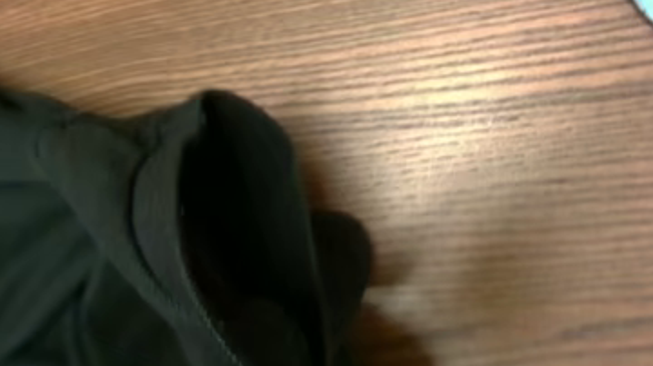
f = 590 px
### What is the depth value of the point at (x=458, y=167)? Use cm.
About 24.3 cm from the camera.

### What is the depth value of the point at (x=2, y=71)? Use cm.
About 29.2 cm from the camera.

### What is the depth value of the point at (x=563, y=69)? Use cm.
About 23.5 cm from the camera.

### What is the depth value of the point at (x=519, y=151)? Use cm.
About 23.8 cm from the camera.

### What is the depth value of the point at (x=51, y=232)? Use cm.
About 28.4 cm from the camera.

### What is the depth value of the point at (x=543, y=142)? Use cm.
About 23.6 cm from the camera.

